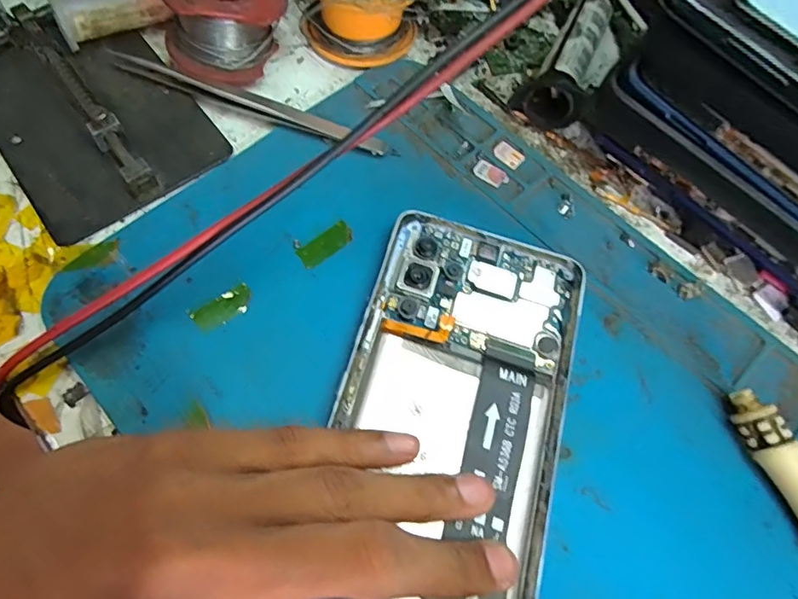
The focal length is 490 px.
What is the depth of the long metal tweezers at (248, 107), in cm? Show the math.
Edge pixels: (108, 53), (386, 152)
Actual span across the line of sight ~ 12.9 cm
Span in the image = sqrt((386 - 108)**2 + (152 - 53)**2) = 295 px
Depth = focal length * actual span / span in the image = 490 * 12.9 / 295 = 21.4 cm
